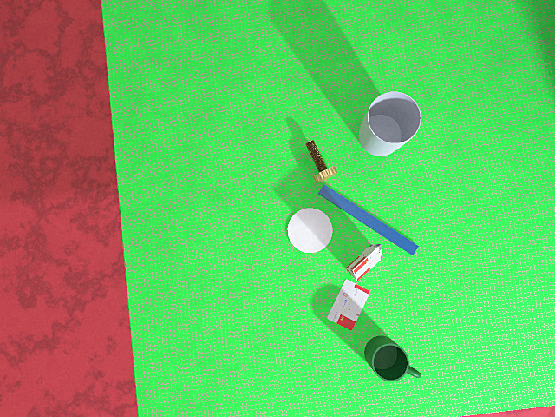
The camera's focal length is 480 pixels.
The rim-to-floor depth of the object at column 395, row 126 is 12.5 cm.
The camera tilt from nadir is 5°.
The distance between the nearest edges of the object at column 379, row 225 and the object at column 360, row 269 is 2.7 cm.
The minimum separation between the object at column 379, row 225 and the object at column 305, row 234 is 2.6 cm.
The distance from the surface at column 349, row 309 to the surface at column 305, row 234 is 16.9 cm.
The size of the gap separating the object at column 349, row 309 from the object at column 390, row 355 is 3.8 cm.
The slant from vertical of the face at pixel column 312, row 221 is 90°.
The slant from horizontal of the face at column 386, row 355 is 0°.
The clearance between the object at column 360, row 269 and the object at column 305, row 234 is 5.8 cm.
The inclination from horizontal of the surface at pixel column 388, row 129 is 0°.
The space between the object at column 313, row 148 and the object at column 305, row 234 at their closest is 5.0 cm.
